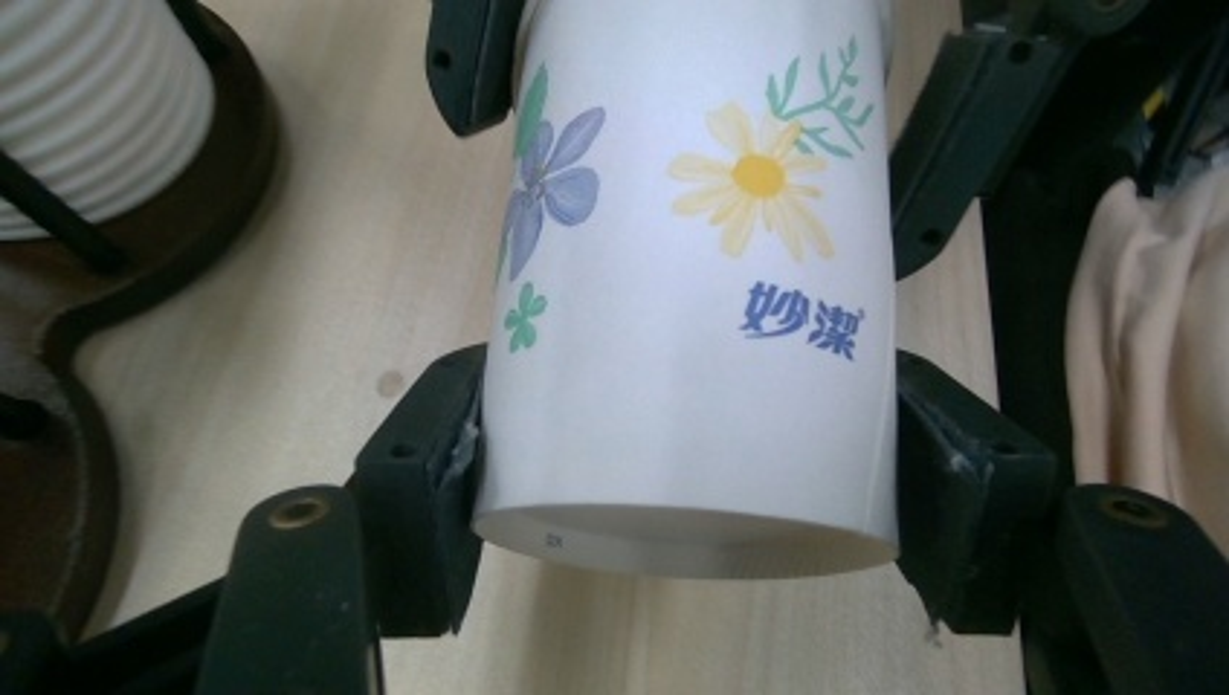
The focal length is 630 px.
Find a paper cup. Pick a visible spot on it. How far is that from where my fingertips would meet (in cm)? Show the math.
Where the fingertips would meet: pixel (669, 389), depth ~ 11.4 cm
Paper cup: pixel (688, 392), depth ~ 5.8 cm
Forward = object depth - fingertip depth = 5.8 - 11.4 = -5.6 cm
Right of the fingertips ~ -0.3 cm
Down from the fingertips ~ -0.3 cm
Total distance = sqrt(forward**2 + right**2 + down**2) = sqrt((-5.6)**2 + (-0.3)**2 + (-0.3)**2) = 5.6 cm
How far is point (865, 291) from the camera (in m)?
0.068
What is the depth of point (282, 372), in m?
0.147
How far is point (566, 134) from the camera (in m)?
0.073
